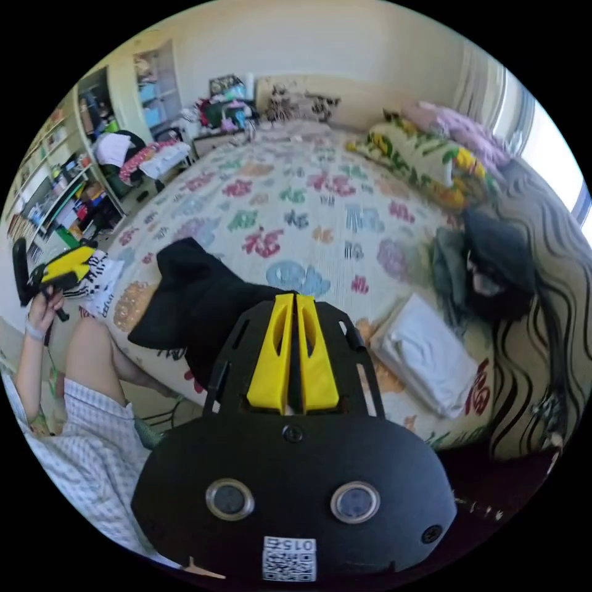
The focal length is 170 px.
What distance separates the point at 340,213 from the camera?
546mm

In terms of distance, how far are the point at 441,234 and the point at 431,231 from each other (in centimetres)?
13.6

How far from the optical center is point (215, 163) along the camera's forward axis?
0.800 meters

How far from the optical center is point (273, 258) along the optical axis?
45.6cm

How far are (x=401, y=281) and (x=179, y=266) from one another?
1.985ft

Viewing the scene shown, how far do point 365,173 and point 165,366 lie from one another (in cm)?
115.1

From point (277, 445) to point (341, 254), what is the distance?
0.476 m

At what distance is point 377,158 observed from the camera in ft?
2.640

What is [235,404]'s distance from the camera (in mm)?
57

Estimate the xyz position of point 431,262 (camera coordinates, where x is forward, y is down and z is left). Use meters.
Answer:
(0.475, -0.131, -0.469)

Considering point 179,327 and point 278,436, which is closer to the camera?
point 278,436

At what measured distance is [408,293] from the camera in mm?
416

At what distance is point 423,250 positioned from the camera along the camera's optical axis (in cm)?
49.8

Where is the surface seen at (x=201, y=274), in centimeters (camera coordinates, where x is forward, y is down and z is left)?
(38.8, -6.4, 22.9)

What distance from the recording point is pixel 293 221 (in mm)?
520

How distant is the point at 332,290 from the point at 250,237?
0.289 m

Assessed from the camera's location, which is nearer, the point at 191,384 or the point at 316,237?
the point at 191,384

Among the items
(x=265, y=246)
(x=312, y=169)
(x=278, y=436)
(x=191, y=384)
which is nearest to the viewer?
(x=278, y=436)

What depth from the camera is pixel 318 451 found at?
0.040m

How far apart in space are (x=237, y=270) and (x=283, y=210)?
27.6cm

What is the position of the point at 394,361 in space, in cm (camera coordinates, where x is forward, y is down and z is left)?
(31.4, 12.7, -20.9)

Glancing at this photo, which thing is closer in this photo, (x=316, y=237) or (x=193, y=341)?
(x=193, y=341)

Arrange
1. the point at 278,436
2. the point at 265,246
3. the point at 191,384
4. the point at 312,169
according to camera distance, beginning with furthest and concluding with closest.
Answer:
1. the point at 312,169
2. the point at 265,246
3. the point at 191,384
4. the point at 278,436
